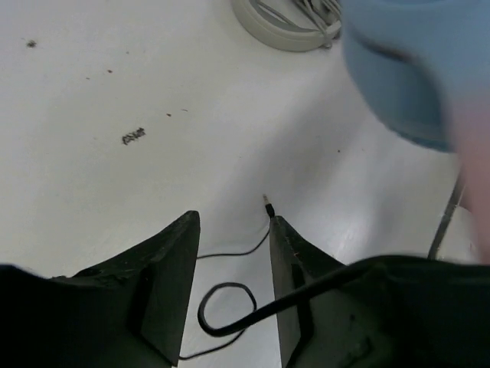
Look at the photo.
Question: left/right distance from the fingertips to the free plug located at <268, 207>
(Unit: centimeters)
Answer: 3.3 centimeters to the right to line up with the free plug located at <268, 207>.

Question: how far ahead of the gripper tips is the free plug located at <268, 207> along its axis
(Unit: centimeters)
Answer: The free plug located at <268, 207>: 12.7 centimeters.

